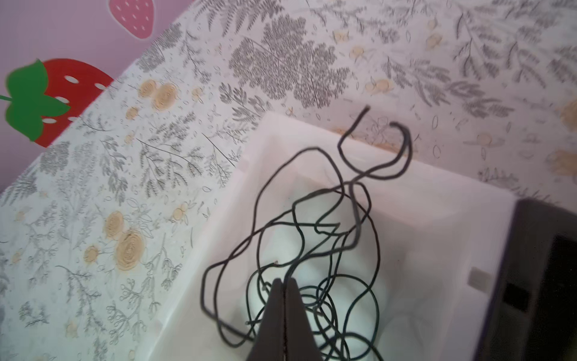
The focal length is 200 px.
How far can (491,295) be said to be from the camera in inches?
2.85

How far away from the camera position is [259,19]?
0.872ft

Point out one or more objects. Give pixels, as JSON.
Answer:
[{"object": "black cable", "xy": [316, 229]}]

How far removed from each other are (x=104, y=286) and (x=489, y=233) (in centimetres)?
31.3

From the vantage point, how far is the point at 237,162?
0.211 metres

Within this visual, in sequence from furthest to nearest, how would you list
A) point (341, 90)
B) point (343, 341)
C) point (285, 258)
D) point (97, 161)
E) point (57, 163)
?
point (57, 163) > point (97, 161) > point (341, 90) > point (285, 258) > point (343, 341)

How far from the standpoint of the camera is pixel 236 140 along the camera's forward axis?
0.220 m

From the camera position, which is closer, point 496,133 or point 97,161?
point 496,133

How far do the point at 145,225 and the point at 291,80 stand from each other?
218 millimetres

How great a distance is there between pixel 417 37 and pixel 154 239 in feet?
1.074

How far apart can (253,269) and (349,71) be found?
0.201 m

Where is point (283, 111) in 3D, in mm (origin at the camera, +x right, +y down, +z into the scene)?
(-2, -63, 214)

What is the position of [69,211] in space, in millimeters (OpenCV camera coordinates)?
(-277, 43, 259)

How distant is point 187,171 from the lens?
0.739ft

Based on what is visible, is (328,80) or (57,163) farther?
(57,163)

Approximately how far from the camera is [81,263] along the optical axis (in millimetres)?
229

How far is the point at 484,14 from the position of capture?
0.606 ft

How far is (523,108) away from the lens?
0.155m
